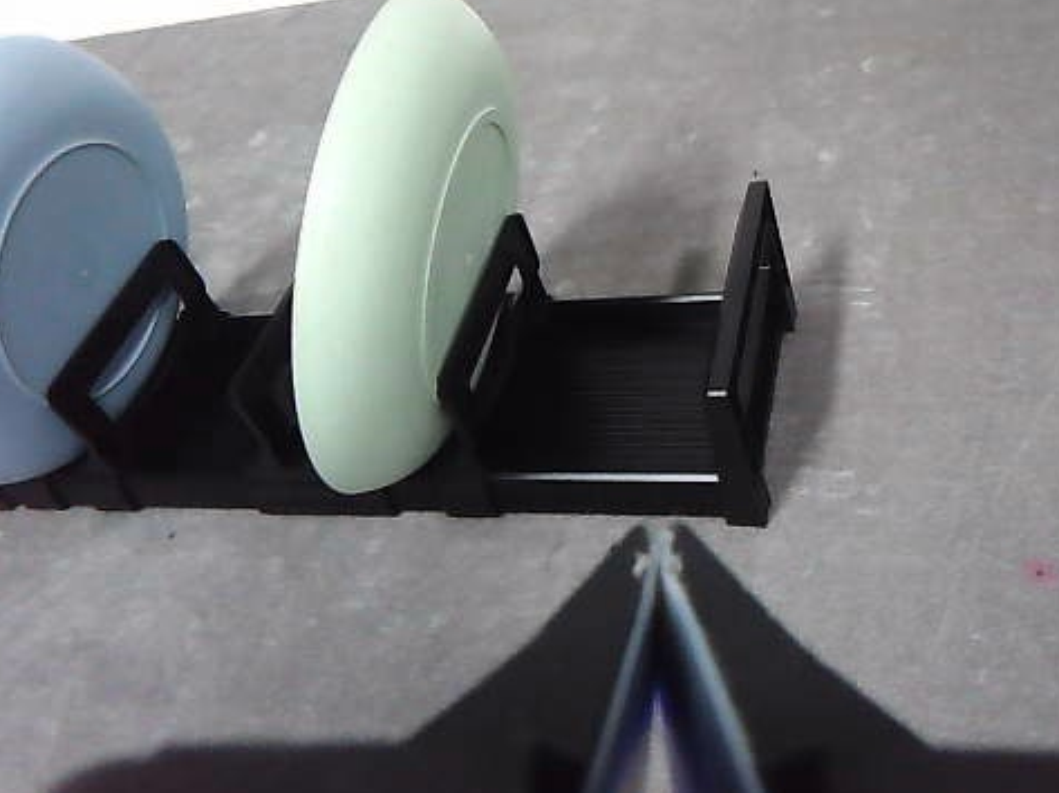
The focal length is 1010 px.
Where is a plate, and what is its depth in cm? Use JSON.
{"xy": [410, 196], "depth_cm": 32.5}
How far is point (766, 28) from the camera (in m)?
0.653
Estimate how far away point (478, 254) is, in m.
0.417
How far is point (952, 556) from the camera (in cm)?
36.6
